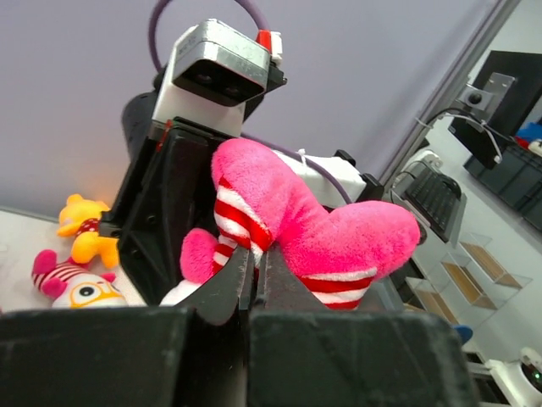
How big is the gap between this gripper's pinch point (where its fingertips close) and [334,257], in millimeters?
36

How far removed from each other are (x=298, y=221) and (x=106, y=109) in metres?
0.66

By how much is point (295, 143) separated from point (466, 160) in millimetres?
2239

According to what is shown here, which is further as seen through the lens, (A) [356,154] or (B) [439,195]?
(B) [439,195]

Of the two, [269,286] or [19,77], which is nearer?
[269,286]

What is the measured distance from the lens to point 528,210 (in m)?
1.98

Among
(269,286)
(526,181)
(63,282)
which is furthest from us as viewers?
(526,181)

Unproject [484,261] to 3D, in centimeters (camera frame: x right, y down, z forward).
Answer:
(123.9, 31.2, 192.3)

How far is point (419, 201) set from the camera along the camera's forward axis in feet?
2.54

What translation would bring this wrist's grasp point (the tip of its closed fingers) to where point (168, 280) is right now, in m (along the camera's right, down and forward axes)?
(-0.055, 0.026, 0.044)

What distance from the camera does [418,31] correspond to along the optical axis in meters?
0.66

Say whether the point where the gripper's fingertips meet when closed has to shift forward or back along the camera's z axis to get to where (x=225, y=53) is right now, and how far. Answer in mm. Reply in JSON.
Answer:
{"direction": "forward", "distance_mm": 19}

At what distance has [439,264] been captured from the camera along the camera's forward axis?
2.02 metres

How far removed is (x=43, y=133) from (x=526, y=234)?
2.36 meters

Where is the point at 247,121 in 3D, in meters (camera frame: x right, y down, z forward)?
(-0.056, -0.188, 0.722)

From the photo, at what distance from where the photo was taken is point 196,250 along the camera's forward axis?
18.8cm

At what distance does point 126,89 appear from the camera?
0.66 metres

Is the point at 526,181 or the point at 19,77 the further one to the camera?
the point at 526,181

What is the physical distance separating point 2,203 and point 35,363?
964 millimetres

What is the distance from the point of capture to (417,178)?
882 millimetres

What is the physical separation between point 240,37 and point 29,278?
679mm

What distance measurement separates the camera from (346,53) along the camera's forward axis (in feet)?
2.17

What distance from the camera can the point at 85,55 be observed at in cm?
61.2

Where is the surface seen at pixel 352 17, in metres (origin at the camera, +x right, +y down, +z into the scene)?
(0.151, -0.363, 0.625)

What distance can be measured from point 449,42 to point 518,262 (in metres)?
1.75

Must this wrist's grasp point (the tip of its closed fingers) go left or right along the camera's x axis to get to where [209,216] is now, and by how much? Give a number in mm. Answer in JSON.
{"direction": "left", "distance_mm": 35}

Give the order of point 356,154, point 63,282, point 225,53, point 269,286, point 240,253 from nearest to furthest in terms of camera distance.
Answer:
1. point 269,286
2. point 240,253
3. point 225,53
4. point 63,282
5. point 356,154
